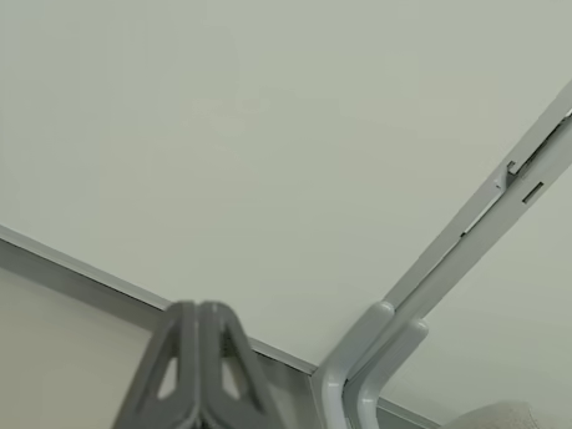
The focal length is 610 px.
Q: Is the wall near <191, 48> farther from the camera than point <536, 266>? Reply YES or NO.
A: NO
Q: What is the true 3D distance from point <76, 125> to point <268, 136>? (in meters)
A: 0.245
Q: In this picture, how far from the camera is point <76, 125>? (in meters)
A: 0.759
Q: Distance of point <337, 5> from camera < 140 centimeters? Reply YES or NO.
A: YES
